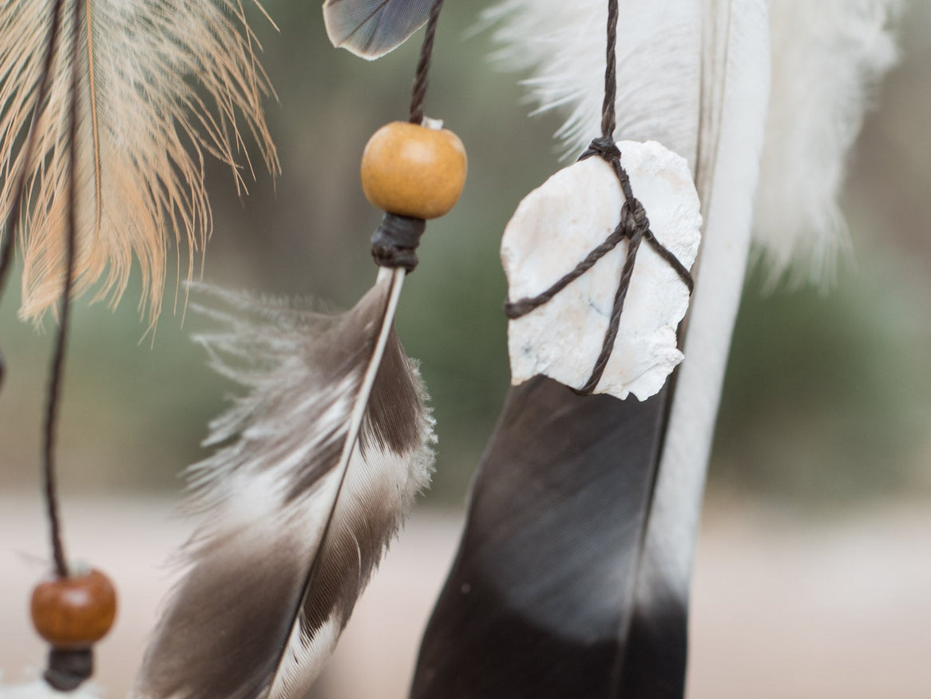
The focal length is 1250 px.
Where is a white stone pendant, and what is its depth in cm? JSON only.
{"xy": [593, 291], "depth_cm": 14.7}
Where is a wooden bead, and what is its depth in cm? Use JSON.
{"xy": [413, 170], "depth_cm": 14.0}
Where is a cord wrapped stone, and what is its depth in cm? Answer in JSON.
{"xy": [622, 232], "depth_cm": 14.6}
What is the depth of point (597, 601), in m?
0.17
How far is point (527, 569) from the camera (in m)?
0.17
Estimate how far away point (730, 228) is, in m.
0.17
